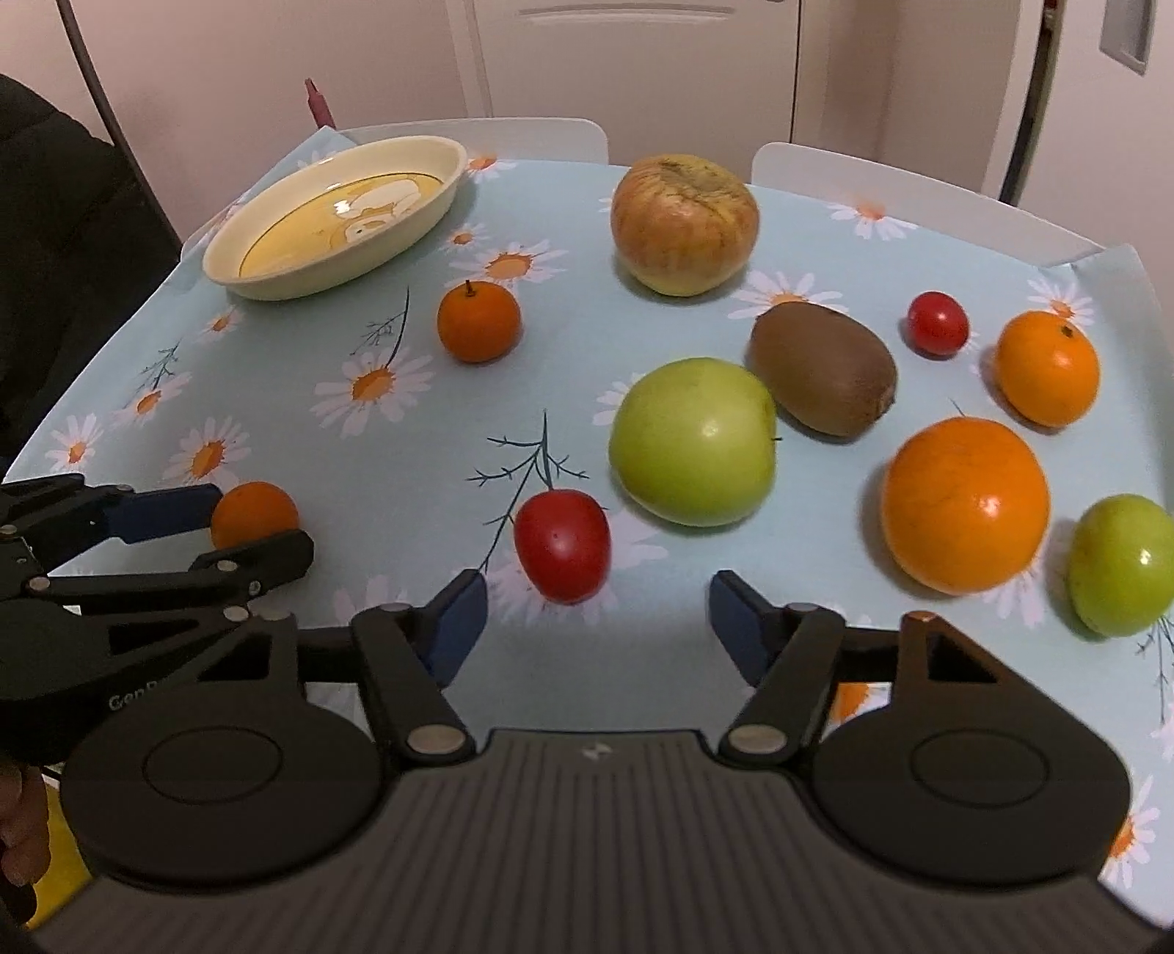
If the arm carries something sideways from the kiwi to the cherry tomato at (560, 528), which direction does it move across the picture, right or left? Left
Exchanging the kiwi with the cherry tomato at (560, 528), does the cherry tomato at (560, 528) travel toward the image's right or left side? Right
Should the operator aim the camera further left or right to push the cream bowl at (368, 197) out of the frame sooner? Right
